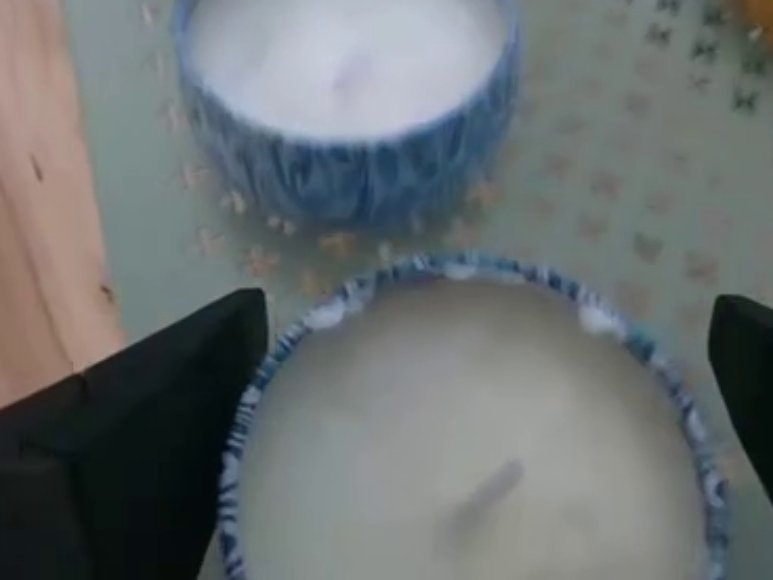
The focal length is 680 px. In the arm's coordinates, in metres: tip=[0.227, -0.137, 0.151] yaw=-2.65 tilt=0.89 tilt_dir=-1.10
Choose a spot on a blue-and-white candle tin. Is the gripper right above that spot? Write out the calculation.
Blue-and-white candle tin: at (349, 15)
Going straight down, the gripper lands at: (483, 352)
Error right in the picture ≈ -0.025 m
Error up in the picture ≈ 0.057 m
Picture right, in the arm's axes = (cos(yaw), sin(yaw)) = (cos(-2.65), sin(-2.65)) = (-0.882, -0.472)
Picture up, in the arm's axes = (-sin(yaw), cos(yaw)) = (0.472, -0.882)
Move = error right × picture right + error up × picture up = -0.025 × (-0.882, -0.472) + 0.057 × (0.472, -0.882) = (0.049, -0.038) m
Target = tip + move = (0.227, -0.137) + (0.049, -0.038) = (0.276, -0.175) m
Distance to move = √(0.049² + (-0.038)²) = 0.062 m
Lined up (within 0.02 m)? 0.062 ≥ 0.02, so no
